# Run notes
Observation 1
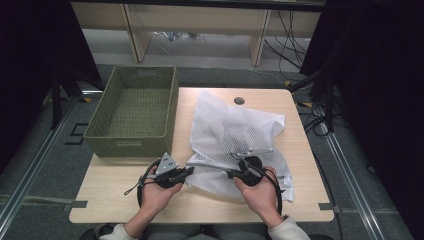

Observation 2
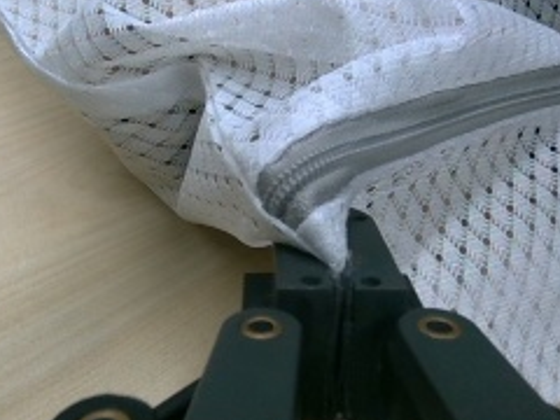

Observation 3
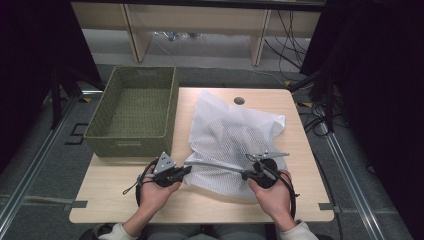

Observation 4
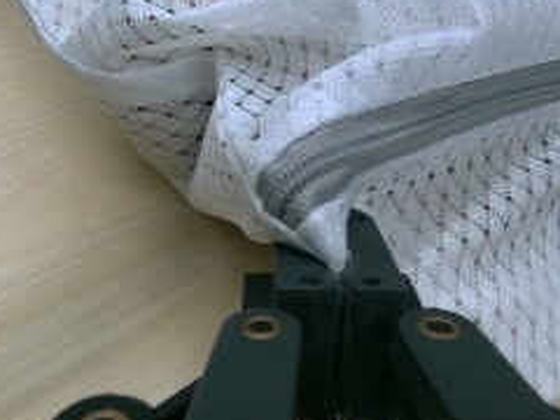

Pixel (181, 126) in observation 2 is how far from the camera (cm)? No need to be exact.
About 14 centimeters.
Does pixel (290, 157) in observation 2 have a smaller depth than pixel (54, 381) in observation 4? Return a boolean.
True
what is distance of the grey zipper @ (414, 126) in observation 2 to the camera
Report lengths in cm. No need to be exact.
About 12 centimeters.
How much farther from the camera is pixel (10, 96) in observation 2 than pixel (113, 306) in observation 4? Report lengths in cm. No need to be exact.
7 centimeters.
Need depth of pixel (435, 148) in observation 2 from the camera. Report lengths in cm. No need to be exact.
About 13 centimeters.
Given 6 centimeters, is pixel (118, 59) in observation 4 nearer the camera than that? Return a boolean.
False
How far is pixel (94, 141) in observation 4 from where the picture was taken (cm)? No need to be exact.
About 22 centimeters.
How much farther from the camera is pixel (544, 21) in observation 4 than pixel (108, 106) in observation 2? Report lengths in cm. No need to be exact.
3 centimeters.
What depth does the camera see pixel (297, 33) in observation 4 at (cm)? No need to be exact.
About 13 centimeters.
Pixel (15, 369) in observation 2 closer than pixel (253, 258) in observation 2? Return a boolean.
True
